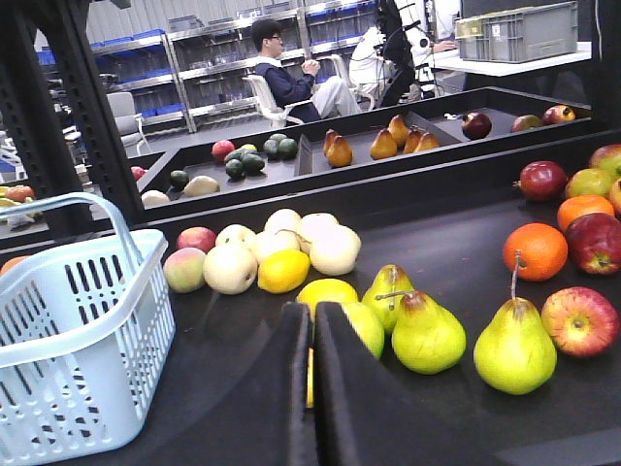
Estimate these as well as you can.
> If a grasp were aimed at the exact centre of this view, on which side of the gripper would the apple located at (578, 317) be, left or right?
Right
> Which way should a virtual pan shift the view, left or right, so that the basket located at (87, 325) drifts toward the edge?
Right
